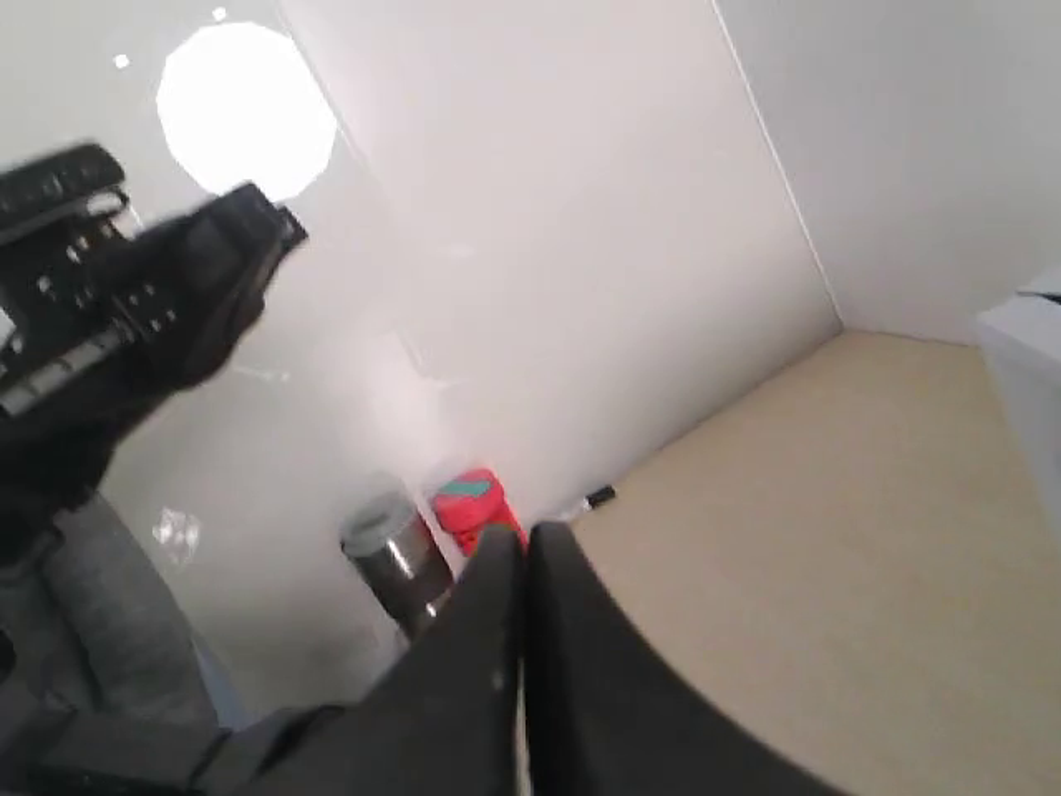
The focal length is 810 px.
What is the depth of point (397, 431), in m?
0.969
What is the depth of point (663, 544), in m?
0.881
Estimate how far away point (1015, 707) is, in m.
0.513
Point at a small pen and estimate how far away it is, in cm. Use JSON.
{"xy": [595, 495], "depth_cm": 105.4}
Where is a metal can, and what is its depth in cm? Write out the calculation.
Location: (395, 556)
Edge pixels: (368, 585), (433, 539)
Size in pixels = sqrt((433 - 368)^2 + (585 - 539)^2) = 80 px
True size: about 8.7 cm
Depth = focal length * true size / size in pixels = 810 * 8.7 / 80 = 88.1 cm
